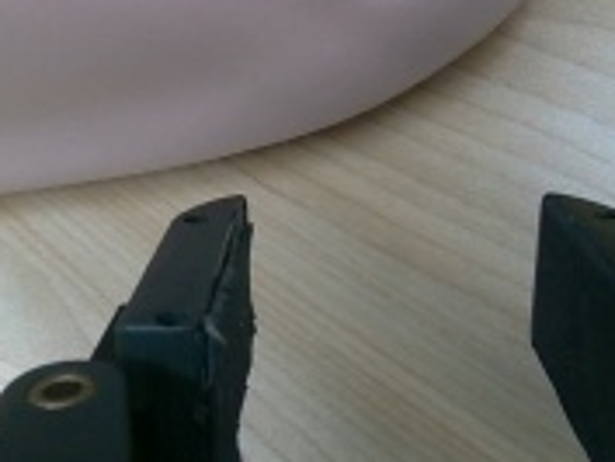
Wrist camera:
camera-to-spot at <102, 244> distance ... 17.5 cm
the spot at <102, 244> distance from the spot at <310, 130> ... 5.5 cm
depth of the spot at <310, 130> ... 16.2 cm
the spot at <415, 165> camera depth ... 16.9 cm
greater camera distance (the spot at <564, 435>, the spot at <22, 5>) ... the spot at <564, 435>
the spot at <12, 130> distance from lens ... 14.9 cm
